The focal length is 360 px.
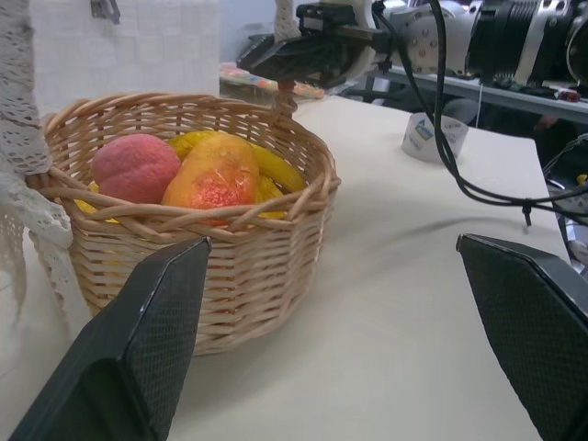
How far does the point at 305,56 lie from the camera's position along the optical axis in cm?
27.7

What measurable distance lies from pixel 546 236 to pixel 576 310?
40.9 centimetres

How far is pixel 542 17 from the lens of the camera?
10.48 inches

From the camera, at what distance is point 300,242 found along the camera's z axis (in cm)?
20.4

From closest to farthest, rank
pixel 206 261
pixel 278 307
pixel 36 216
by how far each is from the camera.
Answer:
pixel 206 261 < pixel 36 216 < pixel 278 307

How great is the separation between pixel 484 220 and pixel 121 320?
425mm

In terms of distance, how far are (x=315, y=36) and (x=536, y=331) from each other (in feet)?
0.871

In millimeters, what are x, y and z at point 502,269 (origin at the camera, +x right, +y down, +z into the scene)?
(47, 11, 81)

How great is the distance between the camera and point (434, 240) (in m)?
0.362

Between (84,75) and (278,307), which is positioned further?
(84,75)

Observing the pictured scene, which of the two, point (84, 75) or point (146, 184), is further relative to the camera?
point (84, 75)

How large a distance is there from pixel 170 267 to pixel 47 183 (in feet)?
0.386

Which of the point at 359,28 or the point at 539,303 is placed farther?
the point at 359,28

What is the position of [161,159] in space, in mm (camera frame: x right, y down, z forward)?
(-85, -40, 230)

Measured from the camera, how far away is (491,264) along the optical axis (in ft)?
0.282

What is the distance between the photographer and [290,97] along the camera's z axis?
0.294m

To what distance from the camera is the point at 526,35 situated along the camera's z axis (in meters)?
0.275

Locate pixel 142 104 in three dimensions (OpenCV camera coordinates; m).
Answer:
(-0.127, -0.099, 0.302)

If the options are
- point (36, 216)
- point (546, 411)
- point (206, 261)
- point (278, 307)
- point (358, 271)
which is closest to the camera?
point (546, 411)

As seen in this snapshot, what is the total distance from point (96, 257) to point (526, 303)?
168 millimetres

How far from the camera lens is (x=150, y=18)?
0.438 meters

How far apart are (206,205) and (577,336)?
184mm

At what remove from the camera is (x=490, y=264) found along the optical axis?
8.7 cm
